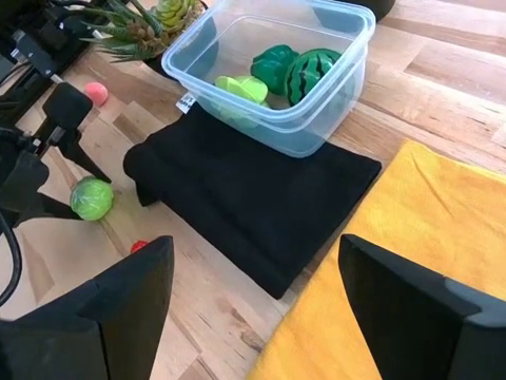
Input: If the dark-striped green melon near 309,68 slid a bit leftward in the camera's view, would the room between it and the gripper become smaller or larger?
Output: Smaller.
Input: If the photo were rotated 180 degrees, which side would the yellow cloth near 468,221 end up on, left or right?
Output: Left.
